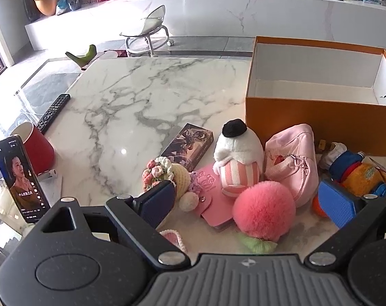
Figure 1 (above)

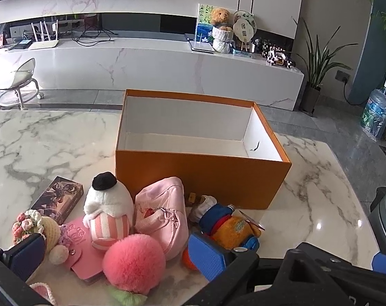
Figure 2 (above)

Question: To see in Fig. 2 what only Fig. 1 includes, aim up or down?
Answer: down

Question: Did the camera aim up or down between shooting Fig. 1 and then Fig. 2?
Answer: up

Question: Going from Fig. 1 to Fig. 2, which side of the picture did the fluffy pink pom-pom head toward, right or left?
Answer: left

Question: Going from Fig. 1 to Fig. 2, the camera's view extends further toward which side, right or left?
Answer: right

